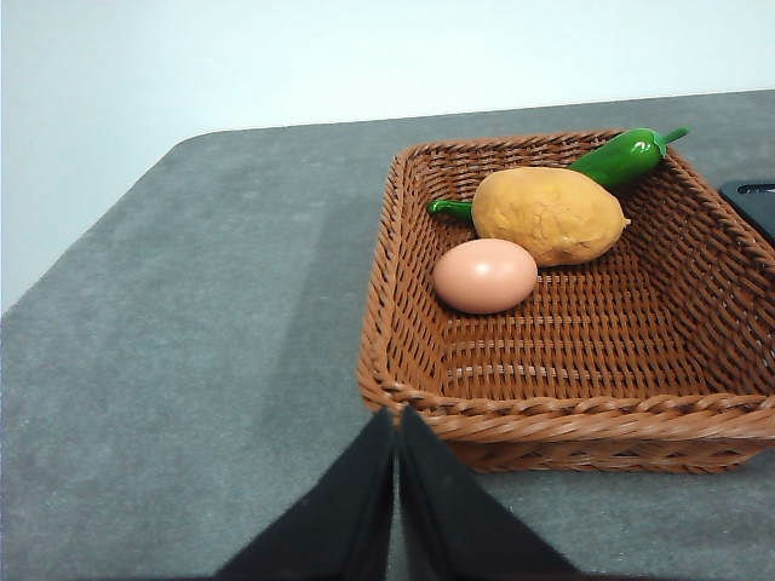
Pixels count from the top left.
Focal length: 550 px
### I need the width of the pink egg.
41 millimetres.

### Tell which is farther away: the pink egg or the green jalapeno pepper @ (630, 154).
The green jalapeno pepper.

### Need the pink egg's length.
58 millimetres.

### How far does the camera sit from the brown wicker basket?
288 millimetres.

